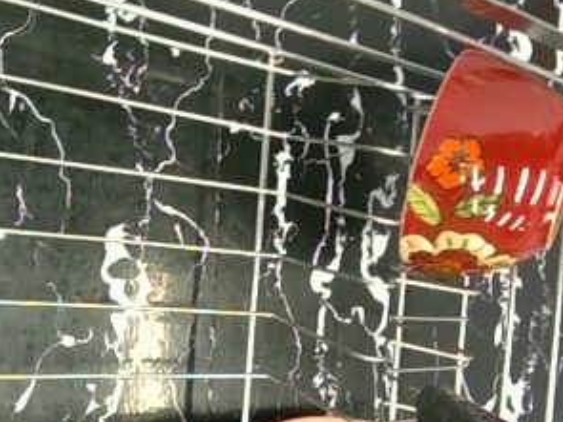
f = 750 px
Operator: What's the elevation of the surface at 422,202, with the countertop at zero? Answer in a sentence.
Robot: It's 8.7 cm up.
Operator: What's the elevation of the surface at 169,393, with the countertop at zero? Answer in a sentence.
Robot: It's 0.0 cm up.
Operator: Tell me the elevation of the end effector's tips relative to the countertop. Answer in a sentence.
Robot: I'd estimate 19.6 cm.
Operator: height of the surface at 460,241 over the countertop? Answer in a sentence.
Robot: Its height is 9.5 cm.
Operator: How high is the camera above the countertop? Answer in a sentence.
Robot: The camera is at 31.9 cm.
